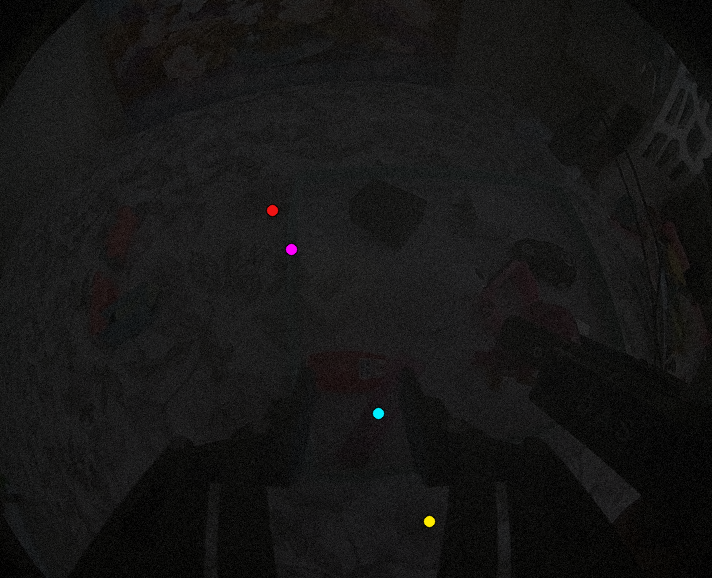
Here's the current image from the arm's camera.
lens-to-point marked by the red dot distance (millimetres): 233
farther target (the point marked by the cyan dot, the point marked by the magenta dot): point marked by the magenta dot
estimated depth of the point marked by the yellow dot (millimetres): 147
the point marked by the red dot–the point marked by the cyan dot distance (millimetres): 193
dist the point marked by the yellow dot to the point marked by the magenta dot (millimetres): 222
